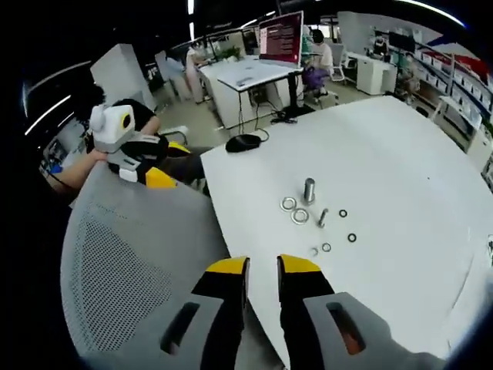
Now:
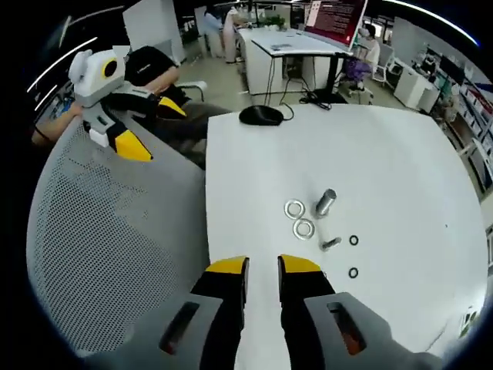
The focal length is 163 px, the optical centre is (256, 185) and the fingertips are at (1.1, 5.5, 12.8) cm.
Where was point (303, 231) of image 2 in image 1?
[299, 217]
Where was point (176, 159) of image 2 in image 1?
[185, 191]
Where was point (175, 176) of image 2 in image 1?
[188, 203]
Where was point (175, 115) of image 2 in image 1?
[181, 153]
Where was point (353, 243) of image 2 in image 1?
[343, 216]
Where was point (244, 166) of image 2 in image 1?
[240, 184]
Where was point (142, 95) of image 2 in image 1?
[152, 141]
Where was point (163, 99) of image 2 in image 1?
[170, 142]
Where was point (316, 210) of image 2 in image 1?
[305, 198]
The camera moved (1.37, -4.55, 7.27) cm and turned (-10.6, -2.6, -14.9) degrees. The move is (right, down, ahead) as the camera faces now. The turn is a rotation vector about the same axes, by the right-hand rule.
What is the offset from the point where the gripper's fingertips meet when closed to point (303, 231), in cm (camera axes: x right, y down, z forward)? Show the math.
Same point in image 1: (299, 217)
Lens distortion: small
Without the rotation = (299, 217) rotated by (10.6, 2.6, 14.9) degrees = (300, 198)
Shift in y = 198 − 231 = -33 px
Pixels from centre = 198 − 185 = 13 px
Depth = (focal length × move down − pixels from centre × move ahead) / shift = (163 × (-4.55) − 13 × 7.27) / (-33) = (-741.65 − 94.51) / (-33) = -836.16 / (-33) = 25.3 cm
Right of the camera ≈ 7.6 cm
Down from the camera ≈ 7.6 cm
Offset = (right, down, depth) − fingertips = (7.6, 7.6, 25.3) − (1.1, 5.5, 12.8) = (6.5, 2.1, 12.5) cm
Is that point where the fingertips would close? no
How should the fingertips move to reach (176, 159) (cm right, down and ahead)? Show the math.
Same point in image 1: (185, 191)
Lens distortion: too large to triangulate
Estimated depth ≈ 28.4 cm
Right of the camera ≈ -15.4 cm
Down from the camera ≈ -4.9 cm
Offset = (right, down, depth) − fingertips = (-15.4, -4.9, 28.4) − (1.1, 5.5, 12.8) = (-16.5, -10.4, 15.6) cm
Is that point where the fingertips would close? no
